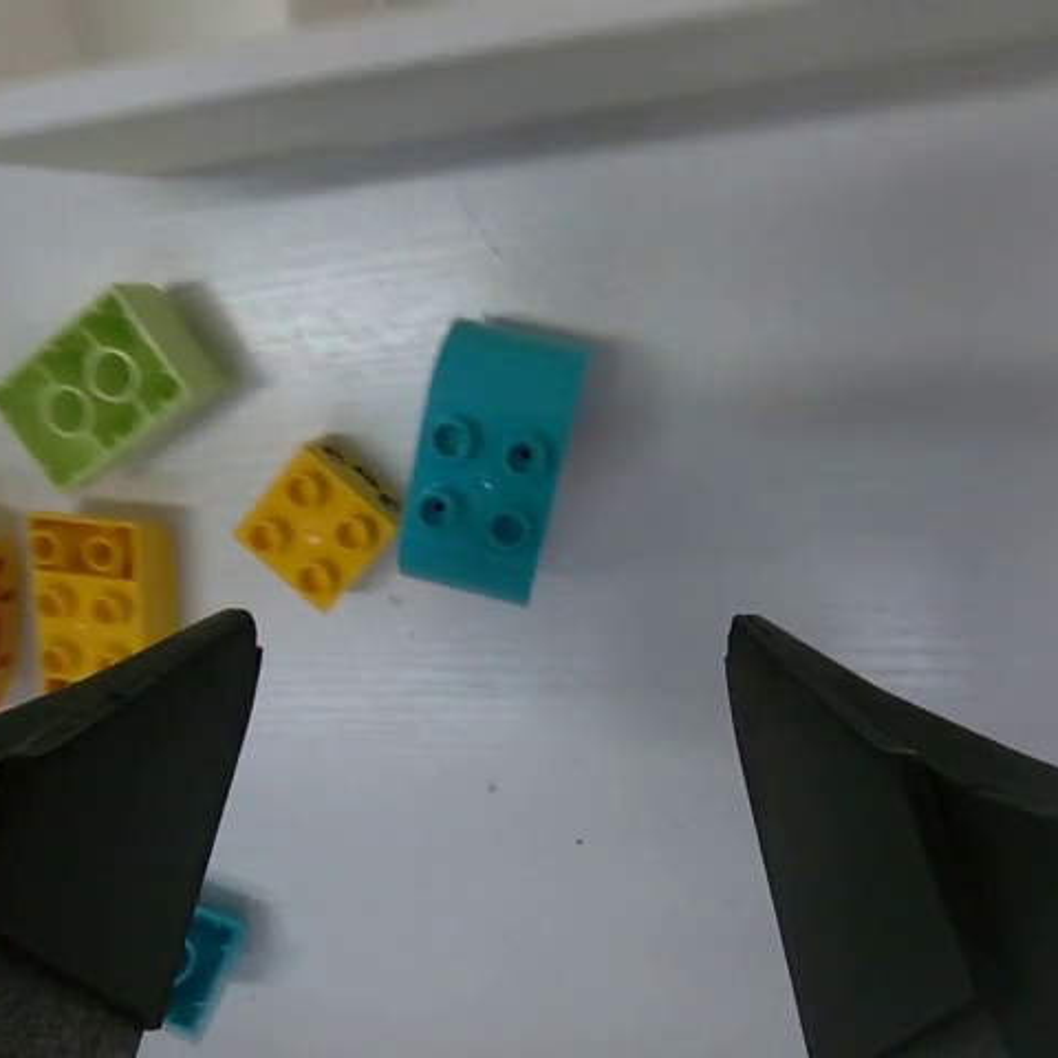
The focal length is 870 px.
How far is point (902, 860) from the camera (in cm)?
8.1
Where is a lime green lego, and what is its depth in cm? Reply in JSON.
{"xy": [122, 373], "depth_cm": 21.5}
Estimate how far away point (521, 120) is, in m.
0.201
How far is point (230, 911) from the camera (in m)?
0.271
